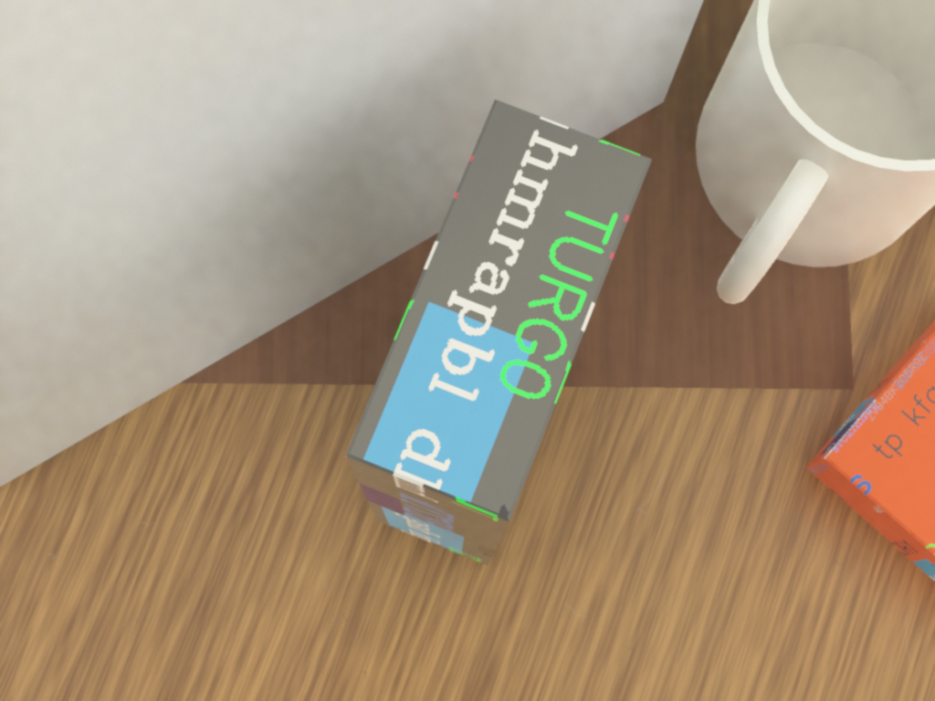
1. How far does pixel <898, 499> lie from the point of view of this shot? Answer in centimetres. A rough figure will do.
Maybe 48 cm.
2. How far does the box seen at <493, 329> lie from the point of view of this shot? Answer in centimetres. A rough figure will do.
Maybe 34 cm.
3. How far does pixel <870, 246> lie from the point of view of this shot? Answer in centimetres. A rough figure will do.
Maybe 50 cm.
